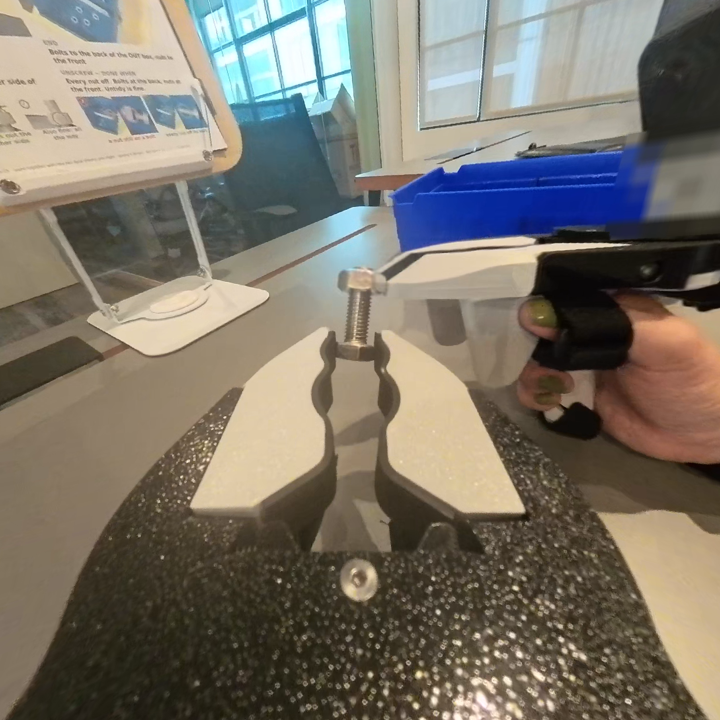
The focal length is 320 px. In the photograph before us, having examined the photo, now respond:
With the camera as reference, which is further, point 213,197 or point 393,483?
point 213,197

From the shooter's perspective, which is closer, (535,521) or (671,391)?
(535,521)

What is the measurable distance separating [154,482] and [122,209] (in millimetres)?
4169

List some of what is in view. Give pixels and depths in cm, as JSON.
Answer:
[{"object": "white-based stand", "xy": [180, 310], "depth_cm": 41.2}, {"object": "instruction board", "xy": [97, 78], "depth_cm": 31.6}, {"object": "steel bolt", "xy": [356, 318], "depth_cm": 12.6}, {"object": "blue bin", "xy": [511, 206], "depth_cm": 32.2}]

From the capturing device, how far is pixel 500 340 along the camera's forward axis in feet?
0.453

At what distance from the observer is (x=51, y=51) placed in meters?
0.291

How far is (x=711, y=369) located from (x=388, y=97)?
4668mm

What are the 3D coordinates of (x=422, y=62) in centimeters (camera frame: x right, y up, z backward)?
(68.8, 327.7, -349.4)

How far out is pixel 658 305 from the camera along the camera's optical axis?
0.132 meters

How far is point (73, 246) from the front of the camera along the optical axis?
314.2 centimetres

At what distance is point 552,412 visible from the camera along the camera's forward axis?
0.191 m

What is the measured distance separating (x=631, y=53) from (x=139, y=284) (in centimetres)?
456.4

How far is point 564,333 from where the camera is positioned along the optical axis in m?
0.128

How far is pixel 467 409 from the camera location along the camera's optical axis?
3.48 inches

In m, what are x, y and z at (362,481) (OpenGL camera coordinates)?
(0.002, -0.072, -0.191)

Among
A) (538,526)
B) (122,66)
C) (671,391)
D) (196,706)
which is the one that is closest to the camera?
(196,706)

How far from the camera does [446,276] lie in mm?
123

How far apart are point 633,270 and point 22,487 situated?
1.184ft
